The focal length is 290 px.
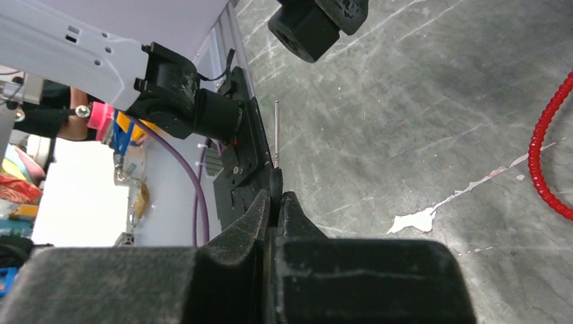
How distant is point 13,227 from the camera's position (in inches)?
83.23

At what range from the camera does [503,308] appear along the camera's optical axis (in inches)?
6.44

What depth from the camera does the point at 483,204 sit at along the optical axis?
182 mm

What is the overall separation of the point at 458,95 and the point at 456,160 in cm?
4.8

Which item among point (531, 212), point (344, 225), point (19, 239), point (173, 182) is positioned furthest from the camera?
point (19, 239)

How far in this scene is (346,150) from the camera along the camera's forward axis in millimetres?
274

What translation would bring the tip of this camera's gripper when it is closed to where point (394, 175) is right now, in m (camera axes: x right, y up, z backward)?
(0.087, 0.007, -0.083)

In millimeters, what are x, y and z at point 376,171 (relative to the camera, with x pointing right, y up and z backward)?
(71, -9, -245)

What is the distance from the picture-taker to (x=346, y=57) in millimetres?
302

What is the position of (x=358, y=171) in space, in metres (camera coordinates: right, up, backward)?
(0.059, -0.009, -0.259)

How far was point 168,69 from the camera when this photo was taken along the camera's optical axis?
0.335 metres

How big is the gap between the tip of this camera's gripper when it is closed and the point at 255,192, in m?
0.221

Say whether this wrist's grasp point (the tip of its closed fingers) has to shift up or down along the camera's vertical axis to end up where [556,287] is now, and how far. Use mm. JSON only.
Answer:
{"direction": "down", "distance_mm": 47}

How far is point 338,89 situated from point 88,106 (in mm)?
1283

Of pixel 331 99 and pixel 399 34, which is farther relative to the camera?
pixel 331 99

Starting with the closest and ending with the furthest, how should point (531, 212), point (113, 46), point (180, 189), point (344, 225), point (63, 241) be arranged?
point (531, 212)
point (344, 225)
point (113, 46)
point (180, 189)
point (63, 241)

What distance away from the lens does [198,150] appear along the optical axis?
517mm

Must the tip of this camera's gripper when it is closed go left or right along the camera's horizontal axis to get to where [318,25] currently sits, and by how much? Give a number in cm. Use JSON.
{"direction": "right", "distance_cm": 1.8}

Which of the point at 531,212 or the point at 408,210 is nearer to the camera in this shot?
the point at 531,212

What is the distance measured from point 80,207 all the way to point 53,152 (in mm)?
615

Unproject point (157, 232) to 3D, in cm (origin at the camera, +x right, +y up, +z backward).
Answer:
(-27.2, -14.5, -58.8)

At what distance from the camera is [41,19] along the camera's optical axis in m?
0.255

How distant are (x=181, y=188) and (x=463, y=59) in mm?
485

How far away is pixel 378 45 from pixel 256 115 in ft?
0.624

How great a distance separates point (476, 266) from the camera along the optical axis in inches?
7.00

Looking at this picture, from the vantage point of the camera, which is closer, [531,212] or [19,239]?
[531,212]

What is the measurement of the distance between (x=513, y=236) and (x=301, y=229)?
0.148m
